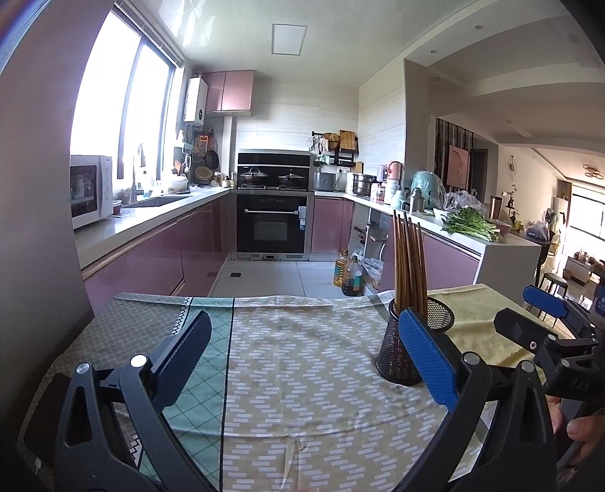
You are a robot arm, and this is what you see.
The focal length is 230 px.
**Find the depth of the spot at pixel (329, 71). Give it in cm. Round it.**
222

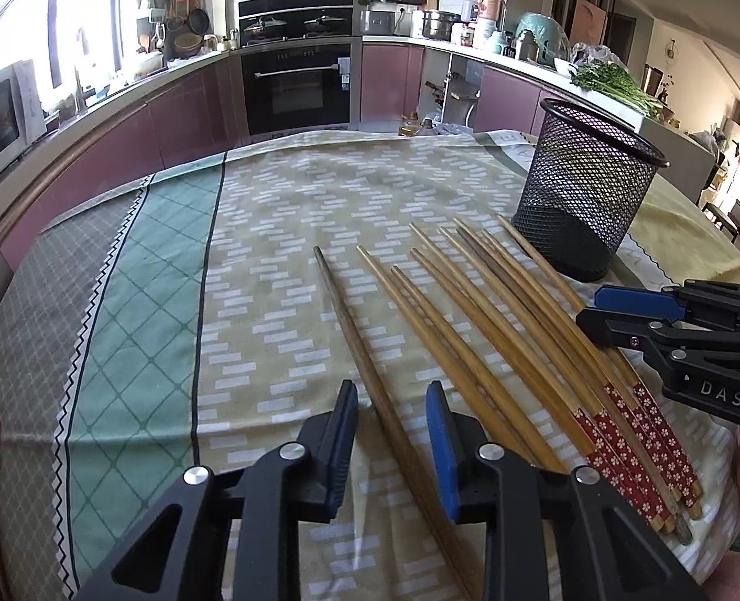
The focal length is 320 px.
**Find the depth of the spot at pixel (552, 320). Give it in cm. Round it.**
15

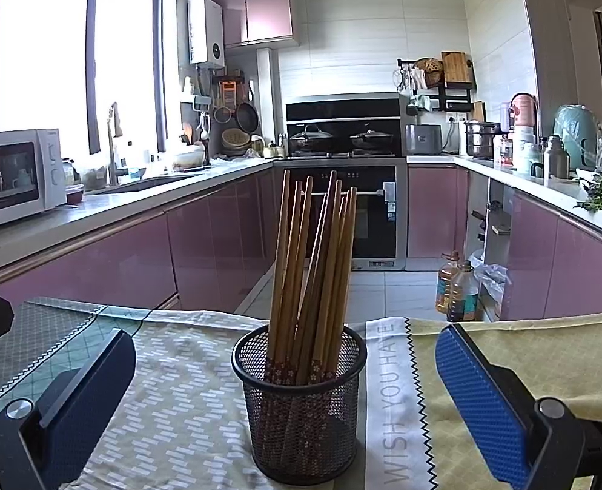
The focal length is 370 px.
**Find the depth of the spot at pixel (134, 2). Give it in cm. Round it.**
187

